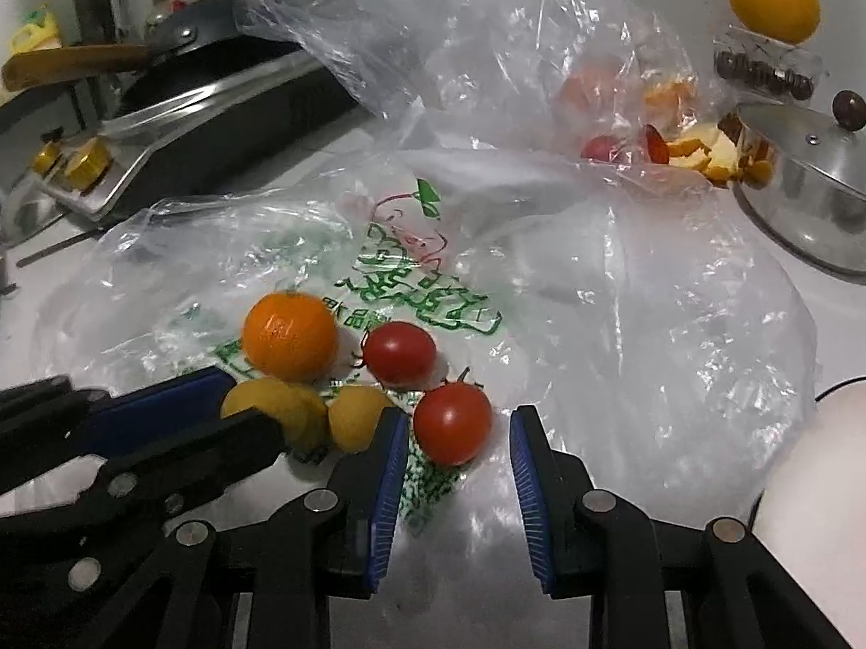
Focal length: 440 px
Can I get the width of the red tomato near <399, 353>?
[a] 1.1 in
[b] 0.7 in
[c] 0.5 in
a
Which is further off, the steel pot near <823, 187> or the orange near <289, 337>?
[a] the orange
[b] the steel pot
b
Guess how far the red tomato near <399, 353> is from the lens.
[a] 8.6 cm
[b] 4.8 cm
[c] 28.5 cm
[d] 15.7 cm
d
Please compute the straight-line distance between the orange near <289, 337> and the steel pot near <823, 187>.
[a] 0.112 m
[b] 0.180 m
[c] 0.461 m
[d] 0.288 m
d
